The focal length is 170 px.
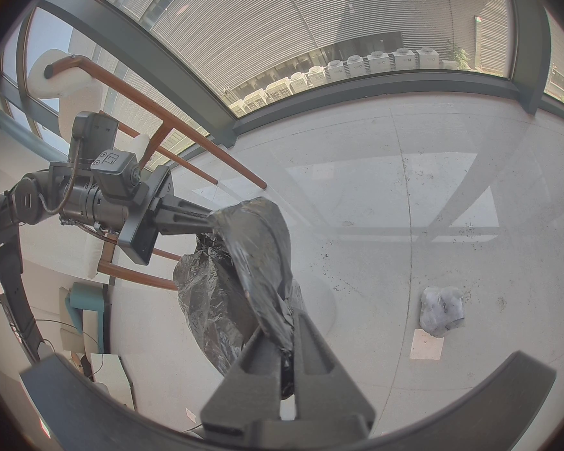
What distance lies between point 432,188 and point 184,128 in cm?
65.4

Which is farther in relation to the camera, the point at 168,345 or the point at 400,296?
the point at 168,345

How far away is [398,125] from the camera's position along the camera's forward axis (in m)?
0.429

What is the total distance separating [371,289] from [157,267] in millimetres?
1162

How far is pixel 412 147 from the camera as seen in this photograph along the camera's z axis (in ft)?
1.275

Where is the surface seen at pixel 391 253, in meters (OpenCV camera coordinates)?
(0.261, 0.067, 0.350)

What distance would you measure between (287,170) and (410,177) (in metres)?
0.412

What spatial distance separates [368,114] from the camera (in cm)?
50.0

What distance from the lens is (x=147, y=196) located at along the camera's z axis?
0.136m

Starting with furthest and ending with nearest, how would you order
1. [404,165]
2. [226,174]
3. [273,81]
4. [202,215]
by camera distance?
1. [226,174]
2. [273,81]
3. [404,165]
4. [202,215]

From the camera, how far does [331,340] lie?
0.351 metres

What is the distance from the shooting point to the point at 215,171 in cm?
88.7

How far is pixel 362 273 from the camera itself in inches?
14.59

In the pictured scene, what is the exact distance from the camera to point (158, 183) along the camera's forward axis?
145 millimetres

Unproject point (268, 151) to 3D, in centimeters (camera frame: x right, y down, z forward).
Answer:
(-6.2, -32.8, 70.2)

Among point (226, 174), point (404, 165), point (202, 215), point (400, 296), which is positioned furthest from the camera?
point (226, 174)

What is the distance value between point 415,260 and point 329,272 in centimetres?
21.5

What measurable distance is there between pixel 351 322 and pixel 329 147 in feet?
1.785

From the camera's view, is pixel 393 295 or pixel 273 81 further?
pixel 273 81

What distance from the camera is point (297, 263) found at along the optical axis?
18.46 inches

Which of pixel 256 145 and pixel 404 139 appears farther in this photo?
pixel 256 145

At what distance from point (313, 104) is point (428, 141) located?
484 millimetres

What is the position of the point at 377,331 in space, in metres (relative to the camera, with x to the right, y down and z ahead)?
(0.216, 0.243, 0.308)
